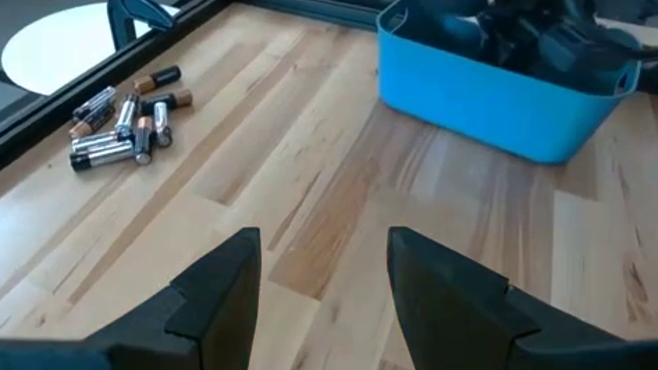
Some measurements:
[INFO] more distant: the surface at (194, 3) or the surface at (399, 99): The surface at (194, 3)
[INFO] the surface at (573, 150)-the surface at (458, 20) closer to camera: The surface at (573, 150)
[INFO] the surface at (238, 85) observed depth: 45.0 centimeters
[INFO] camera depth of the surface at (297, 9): 57.7 centimeters
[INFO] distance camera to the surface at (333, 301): 28.4 centimeters
